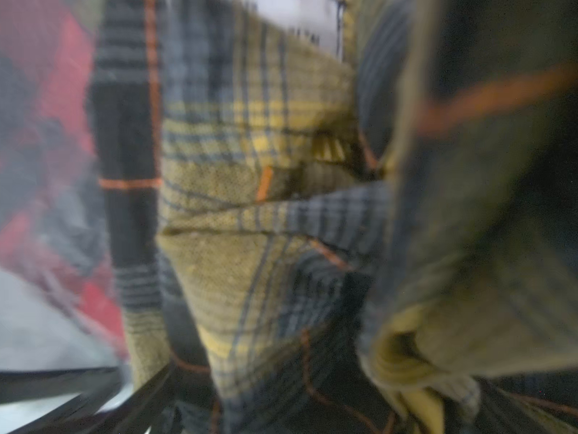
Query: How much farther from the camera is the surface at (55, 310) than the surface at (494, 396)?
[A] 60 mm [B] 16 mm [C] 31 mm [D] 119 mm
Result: [A] 60 mm
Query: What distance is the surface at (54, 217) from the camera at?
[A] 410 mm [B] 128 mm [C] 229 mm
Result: [B] 128 mm
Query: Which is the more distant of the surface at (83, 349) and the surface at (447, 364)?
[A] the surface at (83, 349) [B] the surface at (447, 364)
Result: [A] the surface at (83, 349)
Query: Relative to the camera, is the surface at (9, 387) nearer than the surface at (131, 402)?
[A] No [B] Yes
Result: [A] No
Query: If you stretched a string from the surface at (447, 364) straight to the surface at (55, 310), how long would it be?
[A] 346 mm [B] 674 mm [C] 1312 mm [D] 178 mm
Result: [D] 178 mm
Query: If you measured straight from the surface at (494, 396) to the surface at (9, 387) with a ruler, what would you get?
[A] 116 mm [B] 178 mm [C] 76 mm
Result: [B] 178 mm
